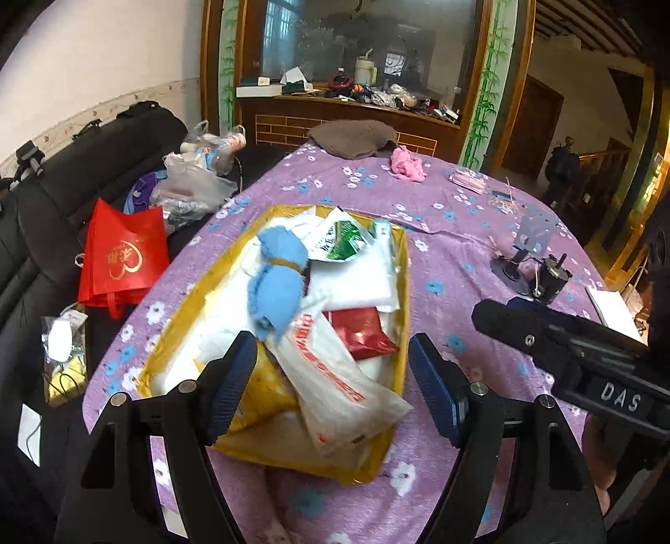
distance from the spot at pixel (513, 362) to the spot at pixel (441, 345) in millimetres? 98
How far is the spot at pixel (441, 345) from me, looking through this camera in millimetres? 247
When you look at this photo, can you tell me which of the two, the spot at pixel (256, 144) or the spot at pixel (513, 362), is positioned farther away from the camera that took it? spot at pixel (256, 144)
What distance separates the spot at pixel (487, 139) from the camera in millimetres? 1128
